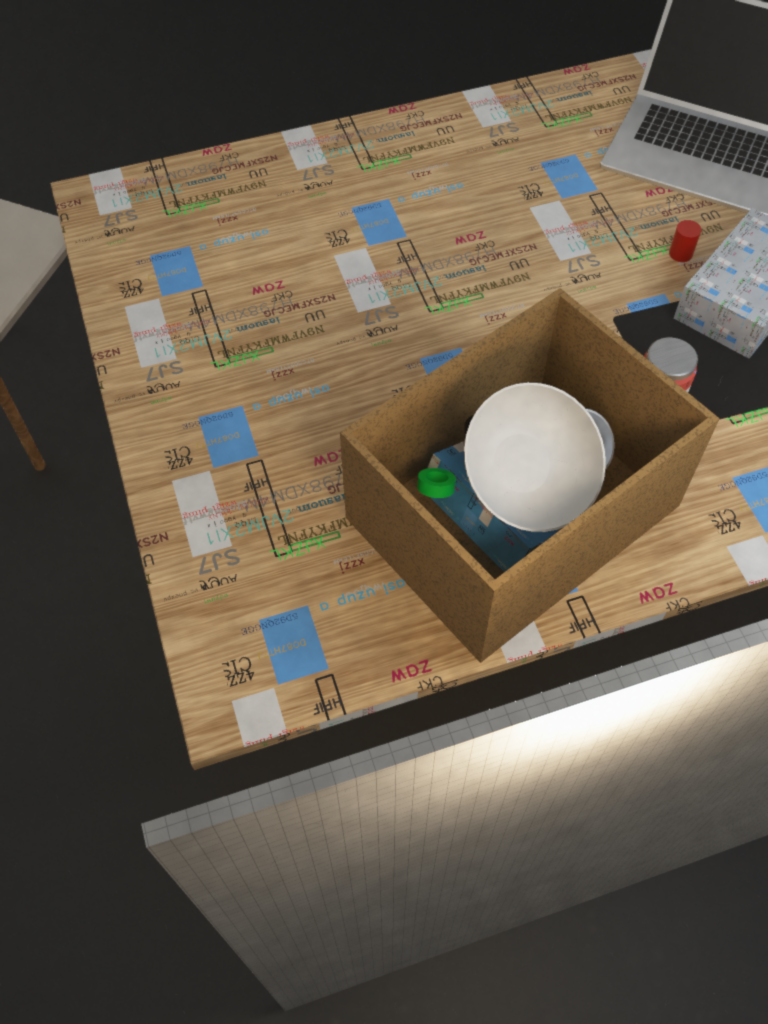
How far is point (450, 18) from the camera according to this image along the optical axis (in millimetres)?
3545

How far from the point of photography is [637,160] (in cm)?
191.9

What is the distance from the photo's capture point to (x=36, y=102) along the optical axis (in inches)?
130.88

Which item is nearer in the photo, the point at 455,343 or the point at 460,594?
the point at 460,594

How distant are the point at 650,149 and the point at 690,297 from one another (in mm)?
421

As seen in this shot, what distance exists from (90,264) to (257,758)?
3.506 ft

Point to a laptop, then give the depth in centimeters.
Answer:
(702, 106), 198.4 centimeters

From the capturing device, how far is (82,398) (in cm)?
270.4

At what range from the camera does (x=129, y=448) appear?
1602 millimetres

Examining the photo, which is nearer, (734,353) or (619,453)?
(619,453)

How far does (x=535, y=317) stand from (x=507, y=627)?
443 millimetres

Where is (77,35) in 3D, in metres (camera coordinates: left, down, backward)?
(1.044, -1.622, -3.505)

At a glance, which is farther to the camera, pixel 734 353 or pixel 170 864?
pixel 734 353

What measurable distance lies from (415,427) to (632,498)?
12.53 inches

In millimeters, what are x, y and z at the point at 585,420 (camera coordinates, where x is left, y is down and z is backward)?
(-270, -123, -1382)

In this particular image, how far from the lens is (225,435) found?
161.3 cm

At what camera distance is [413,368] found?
1.681m

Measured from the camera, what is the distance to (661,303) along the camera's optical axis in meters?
1.752

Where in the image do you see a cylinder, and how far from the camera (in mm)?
[685, 241], 1760 mm
